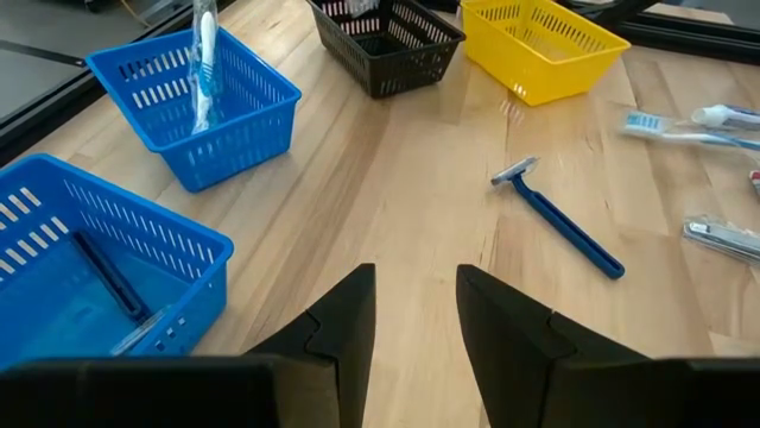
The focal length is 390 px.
distance from fingertips to the black bin located at <392, 31> - 44.4 cm
sideways offset of the blue razor located at <591, 250> from fingertips - 13.8 cm right
the toothbrush located at <645, 125> left or right of hand - right
horizontal and vertical gripper correction for the small blue bin located at <140, 69> - 22.3 cm left and 6.3 cm up
